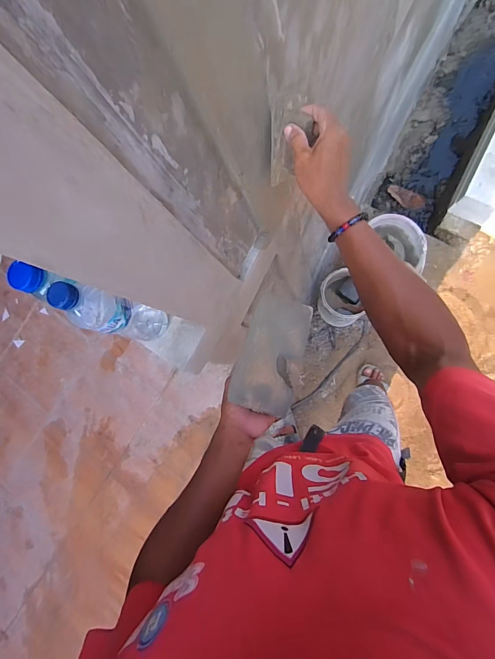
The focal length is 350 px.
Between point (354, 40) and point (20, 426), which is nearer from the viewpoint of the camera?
point (354, 40)

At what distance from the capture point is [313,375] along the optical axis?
1.33 metres

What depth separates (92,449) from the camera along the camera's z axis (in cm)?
142.0

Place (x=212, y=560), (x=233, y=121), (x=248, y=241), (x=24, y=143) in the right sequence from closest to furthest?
(x=24, y=143), (x=212, y=560), (x=233, y=121), (x=248, y=241)

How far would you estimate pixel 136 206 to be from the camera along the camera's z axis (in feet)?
1.04

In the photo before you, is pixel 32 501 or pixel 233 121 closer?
pixel 233 121

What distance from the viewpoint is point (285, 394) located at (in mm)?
471

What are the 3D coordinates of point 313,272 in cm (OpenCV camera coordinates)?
(23.7, -20.6, 125.4)

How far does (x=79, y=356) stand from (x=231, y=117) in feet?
4.55

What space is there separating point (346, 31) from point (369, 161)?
0.71 meters

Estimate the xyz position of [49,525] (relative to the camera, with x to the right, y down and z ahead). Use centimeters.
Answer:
(-80.9, 80.4, 143.3)

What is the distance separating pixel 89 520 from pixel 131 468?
0.28 metres

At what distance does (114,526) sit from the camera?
139.3 centimetres

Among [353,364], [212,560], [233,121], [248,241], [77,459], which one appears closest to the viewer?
[212,560]

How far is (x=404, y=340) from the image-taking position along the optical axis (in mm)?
414

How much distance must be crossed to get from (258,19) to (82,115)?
0.813ft

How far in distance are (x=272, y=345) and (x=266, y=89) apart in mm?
330

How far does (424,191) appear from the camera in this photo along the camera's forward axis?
1713mm

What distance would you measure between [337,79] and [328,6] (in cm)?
16.3

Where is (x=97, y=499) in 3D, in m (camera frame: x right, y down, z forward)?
(-0.607, 0.688, 1.415)

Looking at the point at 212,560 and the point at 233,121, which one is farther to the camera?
the point at 233,121

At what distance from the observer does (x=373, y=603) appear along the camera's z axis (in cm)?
20.1

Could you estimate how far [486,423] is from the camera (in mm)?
288
